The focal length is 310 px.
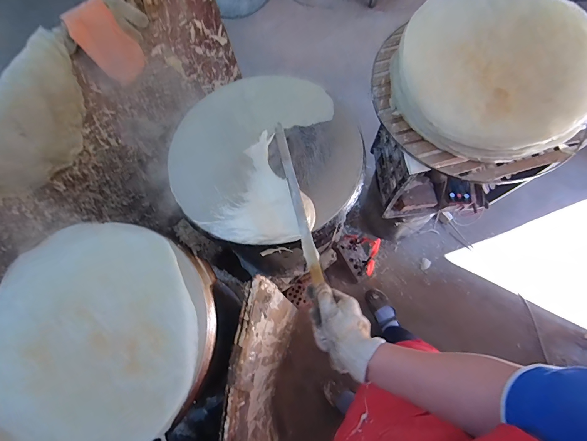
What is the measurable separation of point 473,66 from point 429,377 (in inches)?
23.82

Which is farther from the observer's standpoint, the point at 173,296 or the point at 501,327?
the point at 501,327

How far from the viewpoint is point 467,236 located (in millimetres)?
1463

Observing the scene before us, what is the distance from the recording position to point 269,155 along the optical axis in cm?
60.7

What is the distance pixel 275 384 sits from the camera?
4.089ft

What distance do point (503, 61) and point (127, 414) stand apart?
929 millimetres

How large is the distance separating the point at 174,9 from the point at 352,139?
1.750 feet

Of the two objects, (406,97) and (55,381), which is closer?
(55,381)

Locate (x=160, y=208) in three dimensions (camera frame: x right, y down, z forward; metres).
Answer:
(-0.426, -0.039, 0.988)

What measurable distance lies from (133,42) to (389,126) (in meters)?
0.586

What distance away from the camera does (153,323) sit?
50.7 cm

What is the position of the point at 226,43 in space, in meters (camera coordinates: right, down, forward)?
(-0.195, -0.516, 0.900)

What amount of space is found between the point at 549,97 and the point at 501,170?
15.7cm

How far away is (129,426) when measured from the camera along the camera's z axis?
1.536 ft

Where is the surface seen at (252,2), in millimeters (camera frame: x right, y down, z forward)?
(-274, -1444, 2042)

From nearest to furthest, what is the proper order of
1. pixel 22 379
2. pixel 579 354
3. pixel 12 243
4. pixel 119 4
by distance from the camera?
pixel 22 379 → pixel 119 4 → pixel 12 243 → pixel 579 354

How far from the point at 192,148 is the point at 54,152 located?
28.3 centimetres

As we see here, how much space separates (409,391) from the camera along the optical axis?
0.392 metres

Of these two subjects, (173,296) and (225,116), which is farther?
(225,116)

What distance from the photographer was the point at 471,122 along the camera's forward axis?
60.2 centimetres

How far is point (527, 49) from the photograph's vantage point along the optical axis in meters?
0.629

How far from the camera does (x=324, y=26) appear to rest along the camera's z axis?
209.4 cm

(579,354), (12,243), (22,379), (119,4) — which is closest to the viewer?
(22,379)
